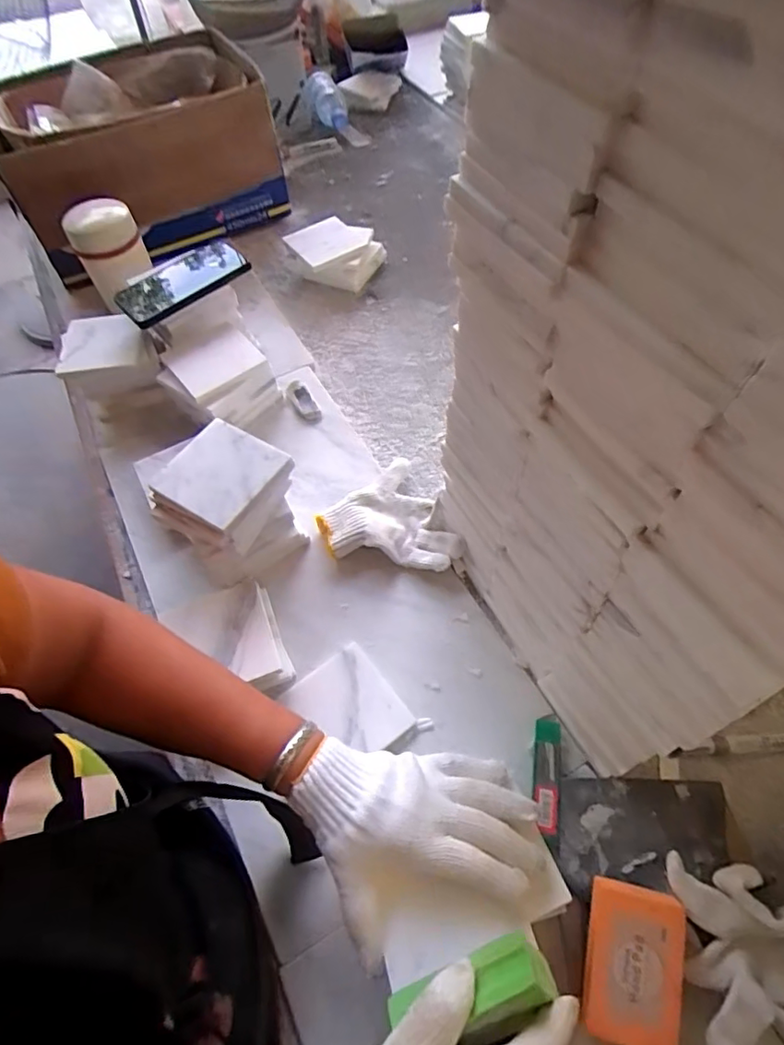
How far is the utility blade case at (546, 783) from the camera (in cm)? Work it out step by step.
Endpoints: (549, 715), (549, 846)
Actual span ≈ 11.6 cm
Span in pixels = 846 − 715 = 131 px
Focal length ≈ 560 px
Depth = focal length × actual span / span in pixels = 560 × 11.6 / 131 = 49.6 cm
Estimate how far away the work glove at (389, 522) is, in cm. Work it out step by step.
Endpoints: (383, 470), (452, 566)
Actual span ≈ 13.4 cm
Span in pixels = √((452 − 383)² + (566 − 470)²) = 118 px
Depth = focal length × actual span / span in pixels = 560 × 13.4 / 118 = 63.6 cm
